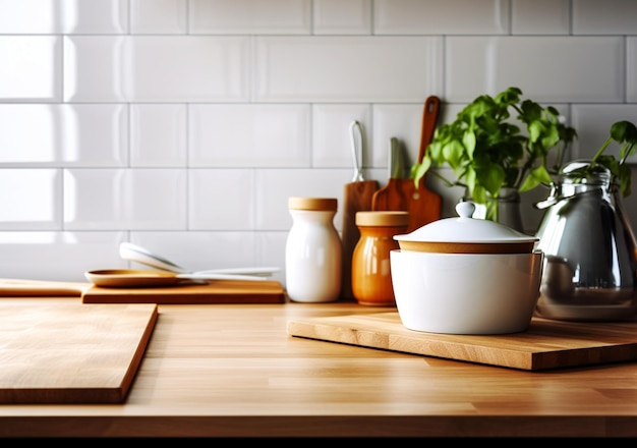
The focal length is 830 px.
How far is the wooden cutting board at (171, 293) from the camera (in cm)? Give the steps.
Endpoints: (83, 293), (285, 291)
Physical span ≈ 34.4 cm
Span in pixels = √((285 − 83)² + (293 − 291)²) = 202 px
Distance = focal length × physical span / span in pixels = 830 × 34.4 / 202 = 141.3 cm
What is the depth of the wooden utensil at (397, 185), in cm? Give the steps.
Endpoints: (428, 97), (429, 222)
Physical span ≈ 23.9 cm
Span in pixels = √((429 − 428)² + (222 − 97)²) = 125 px
Distance = focal length × physical span / span in pixels = 830 × 23.9 / 125 = 158.7 cm
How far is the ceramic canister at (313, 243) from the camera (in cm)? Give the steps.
Endpoints: (313, 197), (313, 302)
Physical span ≈ 18.7 cm
Span in pixels = 302 − 197 = 105 px
Distance = focal length × physical span / span in pixels = 830 × 18.7 / 105 = 147.8 cm
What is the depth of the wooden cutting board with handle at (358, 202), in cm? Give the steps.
Endpoints: (361, 123), (344, 298)
Physical span ≈ 33.6 cm
Span in pixels = √((361 − 344)² + (298 − 123)²) = 176 px
Distance = focal length × physical span / span in pixels = 830 × 33.6 / 176 = 158.5 cm
